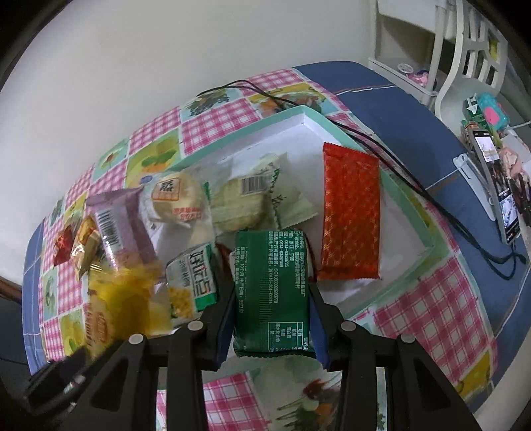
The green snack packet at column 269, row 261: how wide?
4 cm

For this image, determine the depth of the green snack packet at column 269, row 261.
11 cm

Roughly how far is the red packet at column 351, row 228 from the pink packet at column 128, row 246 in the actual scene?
20 cm

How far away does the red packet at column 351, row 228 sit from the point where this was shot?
16 cm

